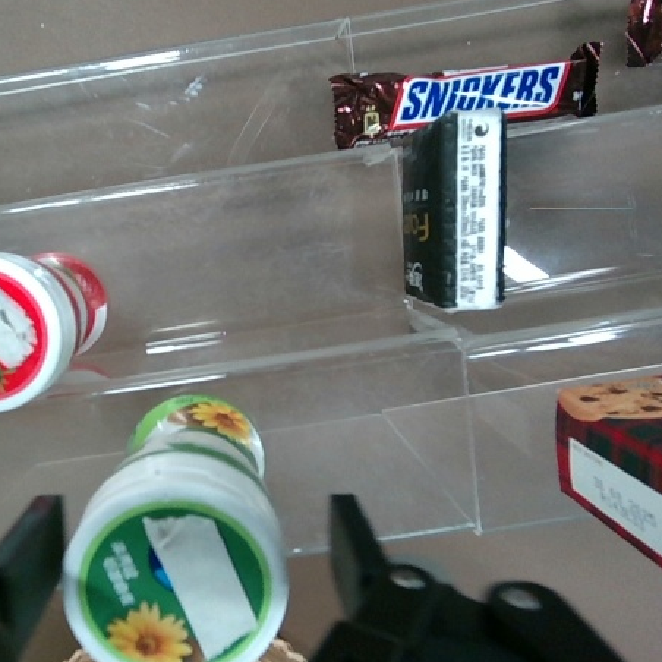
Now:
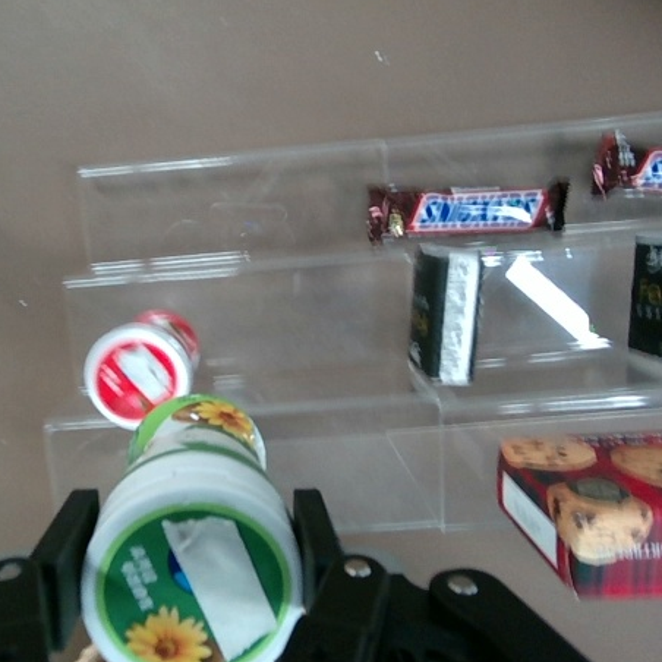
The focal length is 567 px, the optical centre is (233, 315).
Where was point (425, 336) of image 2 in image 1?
[430, 244]
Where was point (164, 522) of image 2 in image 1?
moved
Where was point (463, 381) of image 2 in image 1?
[492, 304]
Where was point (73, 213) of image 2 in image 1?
out of view
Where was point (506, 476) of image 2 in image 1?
[572, 442]
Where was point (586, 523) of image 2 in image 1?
out of view
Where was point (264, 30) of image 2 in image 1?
out of view
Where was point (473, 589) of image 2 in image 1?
on the gripper
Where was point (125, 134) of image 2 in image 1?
[5, 35]
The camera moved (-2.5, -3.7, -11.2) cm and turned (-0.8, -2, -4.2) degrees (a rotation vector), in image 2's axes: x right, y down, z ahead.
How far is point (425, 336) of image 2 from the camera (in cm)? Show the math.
Same point in image 1: (430, 244)
Lens distortion: small
With the camera's turn undone = (430, 244) rotated by (0.8, 2, 4.2) degrees = (458, 251)
Shift in y = 251 - 336 = -85 px
Pixels from centre = 251 - 315 = -64 px
Depth = (focal length * move down - pixels from centre * move ahead) / shift = (567 * (-3.7) - (-64) * (-11.2)) / (-85) = (-2097.9 - 716.8) / (-85) = -2814.7 / (-85) = 33.1 cm
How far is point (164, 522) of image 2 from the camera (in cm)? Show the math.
Same point in image 1: it moved, so can't triangulate
Depth by eye ≈ 12.7 cm
